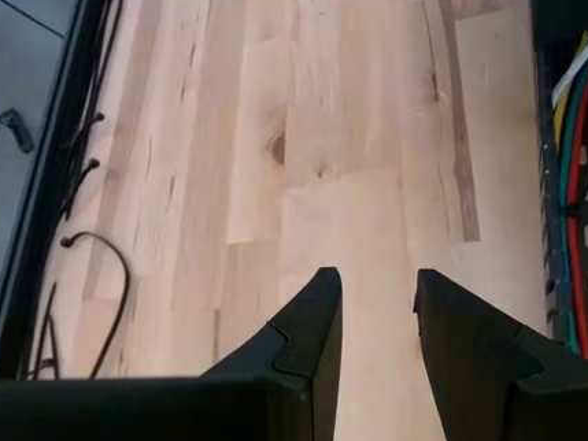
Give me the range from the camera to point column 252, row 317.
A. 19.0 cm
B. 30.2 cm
B
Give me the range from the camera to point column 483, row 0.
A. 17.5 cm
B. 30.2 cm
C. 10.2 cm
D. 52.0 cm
B
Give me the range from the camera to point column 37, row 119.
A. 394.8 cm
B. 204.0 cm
B
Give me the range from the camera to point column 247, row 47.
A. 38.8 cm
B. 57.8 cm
A
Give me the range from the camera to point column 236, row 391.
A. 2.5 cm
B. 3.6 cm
B
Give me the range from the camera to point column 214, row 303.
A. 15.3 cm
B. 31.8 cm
B
